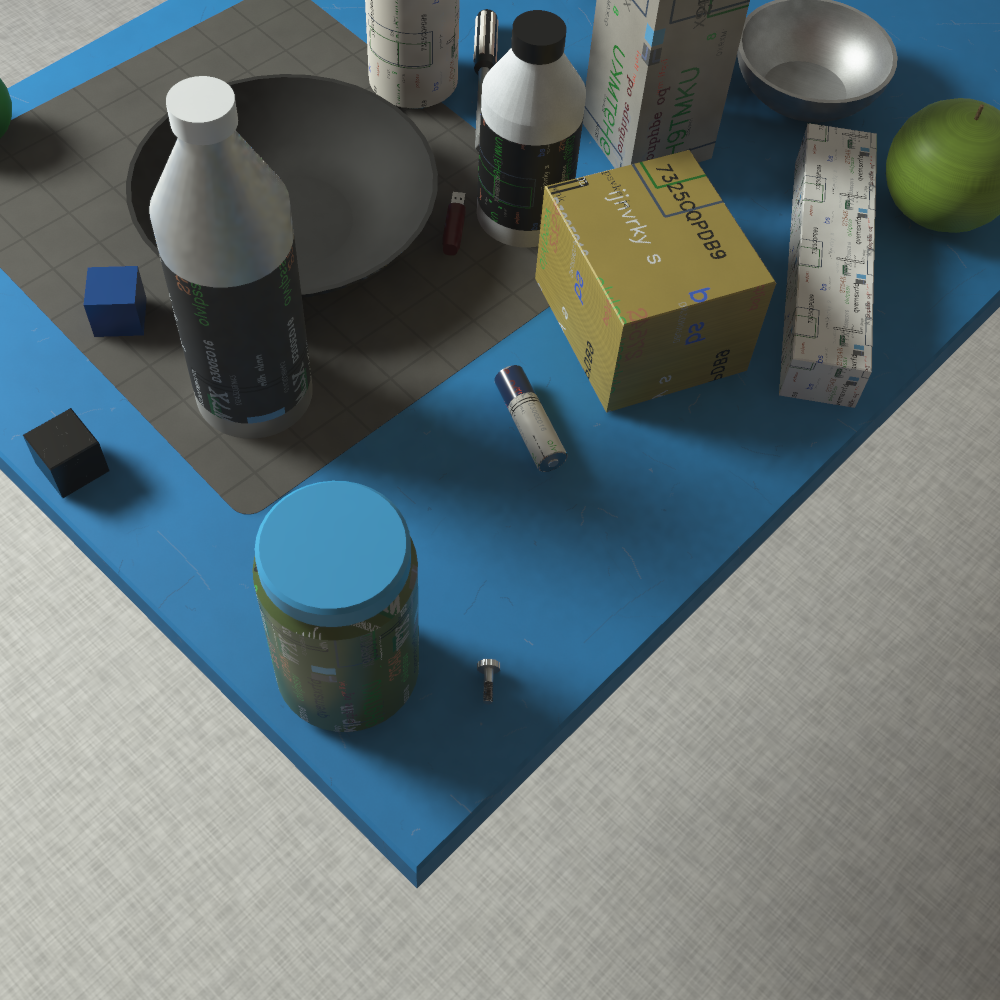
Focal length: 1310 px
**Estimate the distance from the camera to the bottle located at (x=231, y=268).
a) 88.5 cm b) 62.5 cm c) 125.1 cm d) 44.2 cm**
b)

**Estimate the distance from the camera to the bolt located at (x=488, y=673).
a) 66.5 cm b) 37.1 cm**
a)

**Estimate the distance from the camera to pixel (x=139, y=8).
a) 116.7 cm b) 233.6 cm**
b)

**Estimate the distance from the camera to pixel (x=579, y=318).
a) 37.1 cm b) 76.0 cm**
b)

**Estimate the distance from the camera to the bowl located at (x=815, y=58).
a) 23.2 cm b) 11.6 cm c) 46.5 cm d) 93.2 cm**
d)

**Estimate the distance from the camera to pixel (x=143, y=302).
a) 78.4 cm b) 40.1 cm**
a)

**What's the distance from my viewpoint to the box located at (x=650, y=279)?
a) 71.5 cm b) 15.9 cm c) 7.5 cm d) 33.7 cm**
a)

